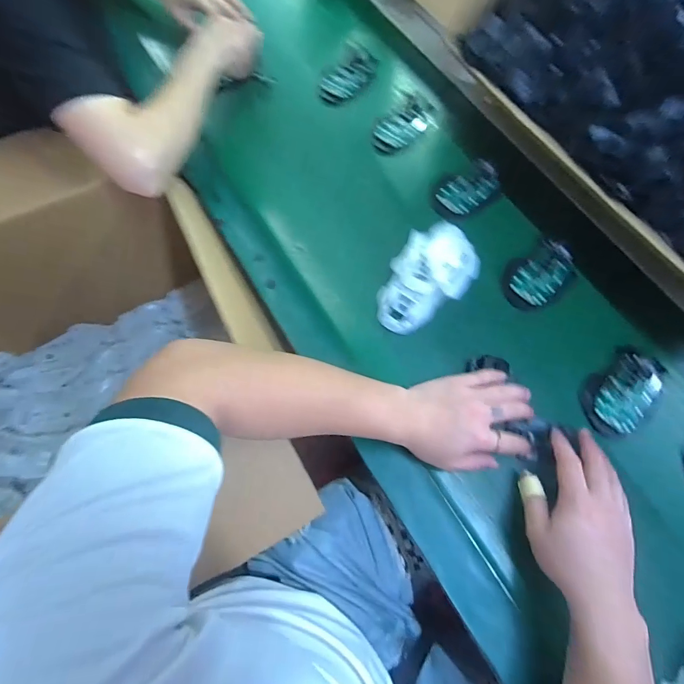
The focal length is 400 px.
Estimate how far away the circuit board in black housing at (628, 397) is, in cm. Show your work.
Edge pixels: (656, 359), (590, 426)
Physical size ≈ 11.0 cm
Size in pixels = √((656 - 590)² + (426 - 359)²) = 94 px
Depth = focal length · physical size / size in pixels = 400 · 11.0 / 94 = 46.8 cm
